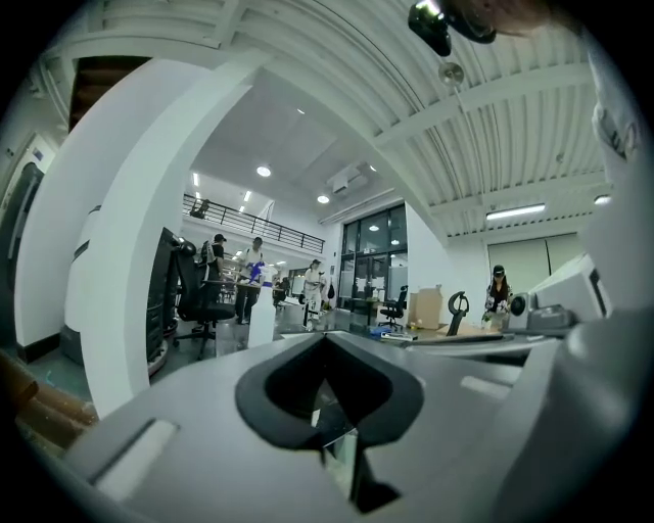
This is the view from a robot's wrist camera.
By how much does the camera's distance to the surface at (278, 172) exceed its distance to the surface at (382, 334)? Use meters. Answer: roughly 4.64 m
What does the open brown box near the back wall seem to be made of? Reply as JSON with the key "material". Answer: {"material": "cardboard"}
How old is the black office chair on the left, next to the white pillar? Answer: I can't tell the chair's age from a photo.
I want to know how far the surface at (404, 308) is from the camera. Use meters. Answer: roughly 4.18 m
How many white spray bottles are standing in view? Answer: There is one white spray bottle.
whether the surface at (347, 137) is farther from the viewer than the surface at (344, 194) Answer: no
Is the bottle at (263, 319) further away from the camera than the surface at (330, 201)? Answer: no
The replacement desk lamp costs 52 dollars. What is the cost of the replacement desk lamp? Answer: 52 dollars
